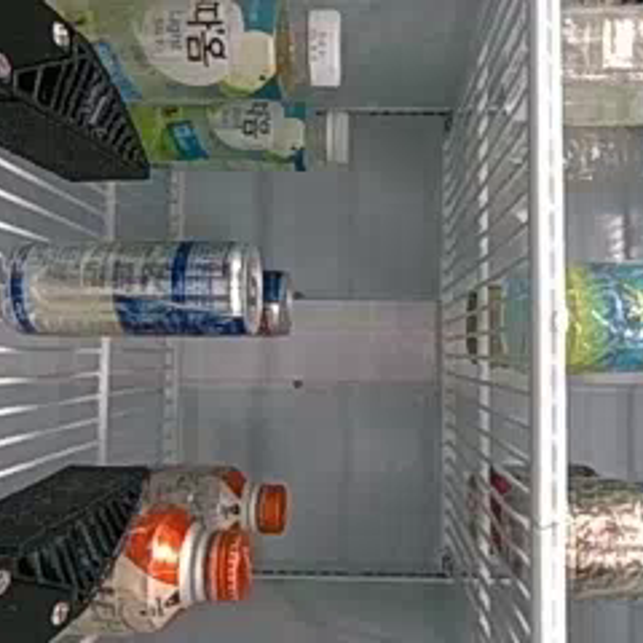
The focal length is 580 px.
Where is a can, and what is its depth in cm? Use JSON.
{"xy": [143, 288], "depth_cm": 30.7}
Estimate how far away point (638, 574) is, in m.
0.307
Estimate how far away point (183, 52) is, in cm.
30.7
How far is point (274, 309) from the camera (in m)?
0.435
